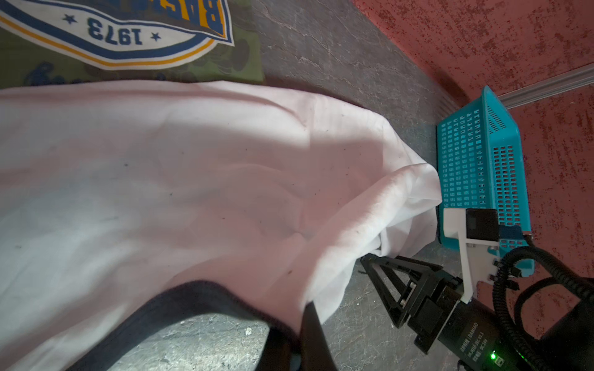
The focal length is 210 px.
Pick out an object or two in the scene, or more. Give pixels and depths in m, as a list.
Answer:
- white cloth (192, 176): 0.176 m

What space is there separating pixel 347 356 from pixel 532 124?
74.3cm

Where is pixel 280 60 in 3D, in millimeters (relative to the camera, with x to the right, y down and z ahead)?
(-20, -155, 279)

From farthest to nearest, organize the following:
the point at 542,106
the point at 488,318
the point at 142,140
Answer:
the point at 542,106, the point at 488,318, the point at 142,140

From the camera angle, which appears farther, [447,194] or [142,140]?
[447,194]

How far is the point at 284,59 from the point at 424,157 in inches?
14.88

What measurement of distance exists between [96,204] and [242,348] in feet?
0.588

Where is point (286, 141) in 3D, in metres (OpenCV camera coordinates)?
(-0.009, -0.043, 0.229)

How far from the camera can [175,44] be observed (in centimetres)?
17.5

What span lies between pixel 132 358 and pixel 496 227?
0.348 metres

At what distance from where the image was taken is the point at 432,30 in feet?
1.458

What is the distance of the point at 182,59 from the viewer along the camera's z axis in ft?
0.578

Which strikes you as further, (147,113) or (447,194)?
(447,194)

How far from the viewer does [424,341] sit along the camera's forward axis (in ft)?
0.680

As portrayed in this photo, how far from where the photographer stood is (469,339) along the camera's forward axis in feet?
0.654

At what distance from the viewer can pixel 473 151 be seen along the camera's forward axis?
43.0cm

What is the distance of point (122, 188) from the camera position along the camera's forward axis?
0.146 meters

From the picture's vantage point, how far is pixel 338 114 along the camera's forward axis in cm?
27.0
